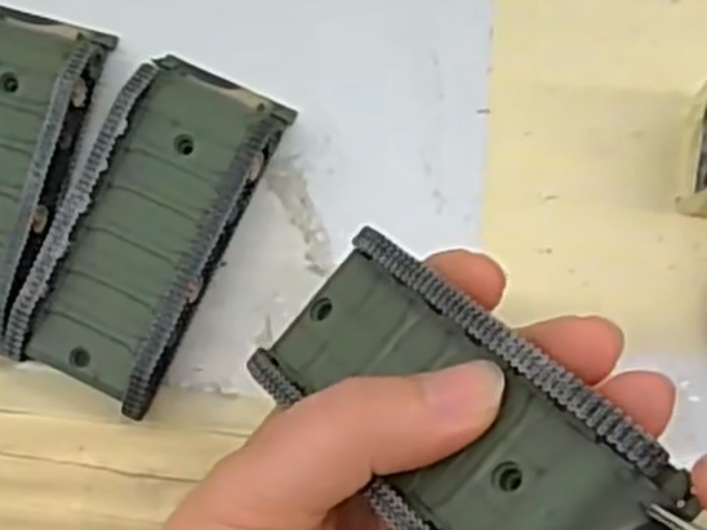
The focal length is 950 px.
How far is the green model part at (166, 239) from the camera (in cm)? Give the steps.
Edges: (220, 78), (71, 376)
Real size ≈ 9.4 cm
Apparent size = sqrt((220 - 71)^2 + (376 - 78)^2) = 333 px
Distance from the camera = focal length * real size / apparent size = 950 * 9.4 / 333 = 26.8 cm
